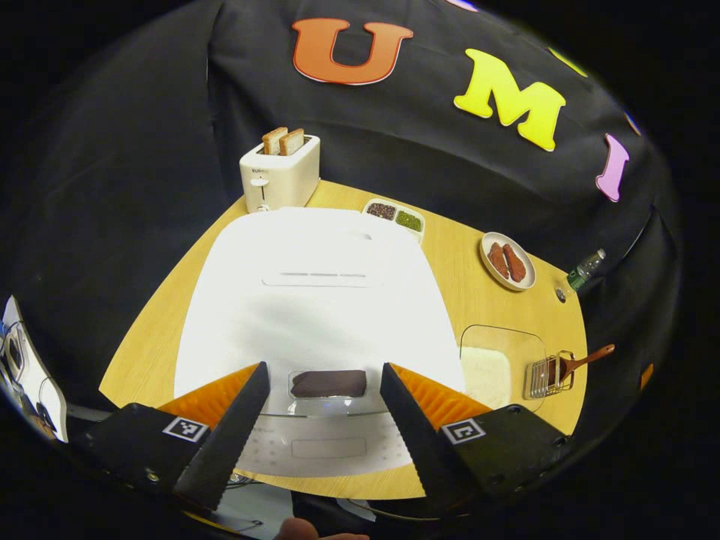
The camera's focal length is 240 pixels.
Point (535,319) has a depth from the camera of 45.1 cm.
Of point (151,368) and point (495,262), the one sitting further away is point (495,262).
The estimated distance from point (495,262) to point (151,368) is 75.6 cm.
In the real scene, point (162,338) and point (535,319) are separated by 77.1 cm, point to point.
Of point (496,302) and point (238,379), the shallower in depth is point (238,379).
